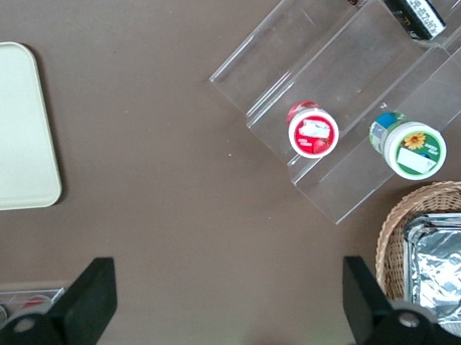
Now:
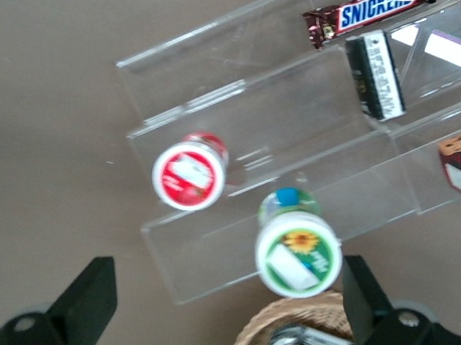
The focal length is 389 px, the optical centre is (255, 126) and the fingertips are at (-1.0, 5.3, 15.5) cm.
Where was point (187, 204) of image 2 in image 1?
[320, 152]
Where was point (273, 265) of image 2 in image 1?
[401, 163]
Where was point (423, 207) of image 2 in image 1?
out of view
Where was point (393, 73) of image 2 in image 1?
[426, 2]
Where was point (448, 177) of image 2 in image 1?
out of view
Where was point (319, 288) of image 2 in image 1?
[437, 166]
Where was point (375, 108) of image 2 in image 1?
[423, 32]
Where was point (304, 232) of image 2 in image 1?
[414, 134]
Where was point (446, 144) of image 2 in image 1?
out of view
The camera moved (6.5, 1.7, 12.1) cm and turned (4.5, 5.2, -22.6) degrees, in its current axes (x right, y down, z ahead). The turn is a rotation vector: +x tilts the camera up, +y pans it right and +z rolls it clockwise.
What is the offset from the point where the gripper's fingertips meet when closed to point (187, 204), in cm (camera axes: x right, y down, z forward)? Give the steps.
Match in image 1: (320, 152)
Lens distortion: small
With the camera's turn undone = (320, 152) rotated by (-4.5, -5.2, 22.6) degrees = (265, 198)
Shift in x = 265 - 187 = 78 px
Pixels from centre = 265 - 255 = 10 px
Depth = (focal length × move right - pixels from centre × move ahead) / shift = (389 × 6.5 - 10 × 12.1) / 78 = (2528.5 - 121) / 78 = 2407.5 / 78 = 30.9 cm
Right of the camera = (x - centre x) × depth / focal length = (187 - 255) × 30.9 / 389 = -5.4 cm
Down from the camera = (y - centre y) × depth / focal length = (204 - 126) × 30.9 / 389 = 6.2 cm
Offset = (right, down, depth) - fingertips = (-5.4, 6.2, 30.9) - (-1.0, 5.3, 15.5) = (-4.4, 0.9, 15.4) cm
Would the fingertips close on that exact spot? no
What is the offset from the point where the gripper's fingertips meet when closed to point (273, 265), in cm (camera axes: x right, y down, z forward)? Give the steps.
Match in image 1: (401, 163)
Lens distortion: small
With the camera's turn undone = (401, 163) rotated by (-4.5, -5.2, 22.6) degrees = (334, 238)
Shift in x = 334 - 273 = 61 px
Pixels from centre = 334 - 255 = 79 px
Depth = (focal length × move right - pixels from centre × move ahead) / shift = (389 × 6.5 - 79 × 12.1) / 61 = (2528.5 - 955.9) / 61 = 1572.6 / 61 = 25.8 cm
Right of the camera = (x - centre x) × depth / focal length = (273 - 255) × 25.8 / 389 = 1.2 cm
Down from the camera = (y - centre y) × depth / focal length = (265 - 126) × 25.8 / 389 = 9.2 cm
Offset = (right, down, depth) - fingertips = (1.2, 9.2, 25.8) - (-1.0, 5.3, 15.5) = (2.2, 3.9, 10.3) cm
Would the fingertips close on that exact spot? no
